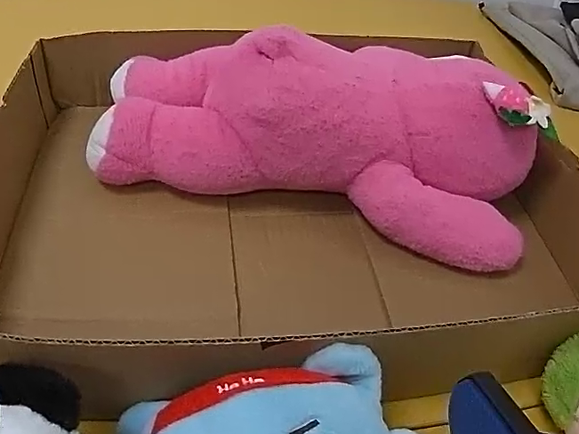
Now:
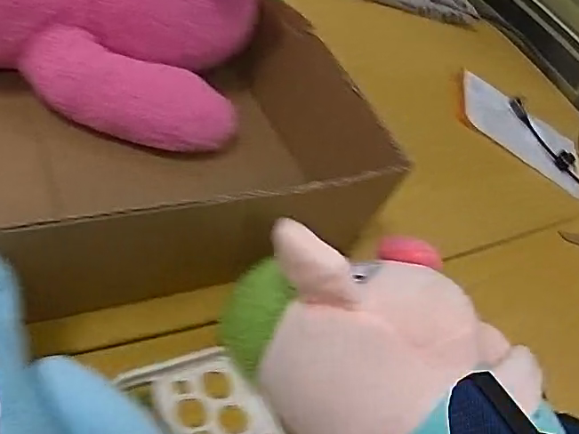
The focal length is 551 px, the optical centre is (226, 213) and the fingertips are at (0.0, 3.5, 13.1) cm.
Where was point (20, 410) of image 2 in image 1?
out of view
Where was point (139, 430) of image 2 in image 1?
out of view
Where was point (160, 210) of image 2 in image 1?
[491, 323]
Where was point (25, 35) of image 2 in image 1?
[358, 168]
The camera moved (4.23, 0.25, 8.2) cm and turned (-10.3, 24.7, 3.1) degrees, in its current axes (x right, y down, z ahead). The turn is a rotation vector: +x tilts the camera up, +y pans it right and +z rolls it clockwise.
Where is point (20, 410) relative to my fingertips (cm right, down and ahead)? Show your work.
In image 1: out of view, so can't triangulate
Estimated depth ≈ 15.5 cm
Right of the camera ≈ -6.4 cm
Down from the camera ≈ 6.1 cm
Offset = (right, down, depth) - fingertips = (-6.4, 6.1, 15.5) - (0.0, 3.5, 13.1) = (-6.4, 2.6, 2.4) cm
If I closed now, would that point be between the fingertips? no
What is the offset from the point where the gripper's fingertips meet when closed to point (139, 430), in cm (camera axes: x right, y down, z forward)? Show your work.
In image 1: out of view, so can't triangulate
Estimated depth ≈ 17.8 cm
Right of the camera ≈ -3.0 cm
Down from the camera ≈ 7.5 cm
Offset = (right, down, depth) - fingertips = (-3.0, 7.5, 17.8) - (0.0, 3.5, 13.1) = (-3.0, 4.0, 4.7) cm
If I closed now, would that point be between the fingertips? no
